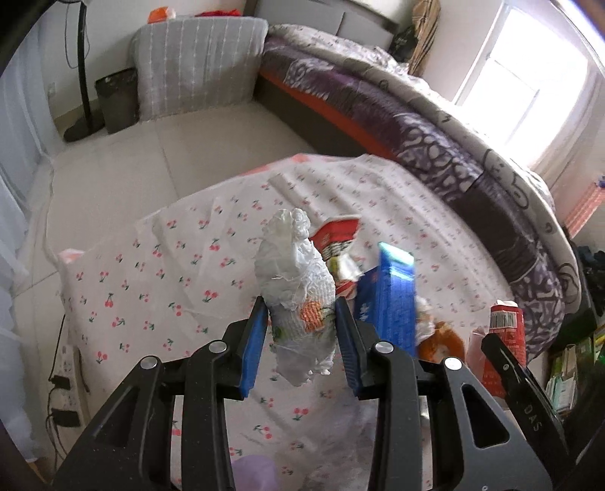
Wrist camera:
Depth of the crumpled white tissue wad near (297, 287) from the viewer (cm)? About 10.9 centimetres.
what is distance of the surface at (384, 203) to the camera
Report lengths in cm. The camera is 40.6 centimetres from the surface at (384, 203).
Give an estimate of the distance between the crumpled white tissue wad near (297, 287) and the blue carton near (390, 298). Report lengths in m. Estimated: 0.177 metres.
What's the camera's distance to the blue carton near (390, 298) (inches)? Depth: 9.8 inches.
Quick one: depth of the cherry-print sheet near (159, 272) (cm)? Somewhere near 23.4 centimetres.
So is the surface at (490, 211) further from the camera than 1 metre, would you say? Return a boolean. False
